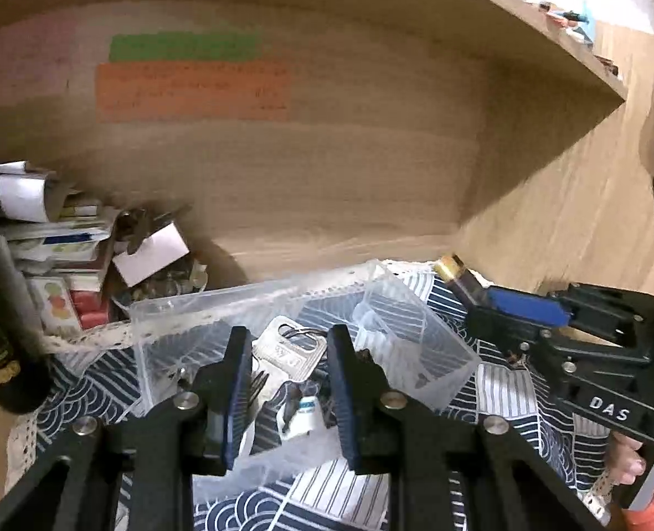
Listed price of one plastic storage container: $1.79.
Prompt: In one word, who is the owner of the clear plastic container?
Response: The owner of the container cannot be determined from the photograph.

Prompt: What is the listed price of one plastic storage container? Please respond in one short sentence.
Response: The listed price of one plastic storage container is $1.79.

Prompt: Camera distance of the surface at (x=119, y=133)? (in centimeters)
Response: The depth is 27.5 cm.

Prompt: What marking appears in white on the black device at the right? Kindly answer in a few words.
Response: The letters "DAPS".

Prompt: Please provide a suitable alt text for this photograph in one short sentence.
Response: A black gripper reaches towards a clear plastic container of small items on a wooden surface.

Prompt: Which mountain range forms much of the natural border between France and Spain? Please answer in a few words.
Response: The Pyrenees.

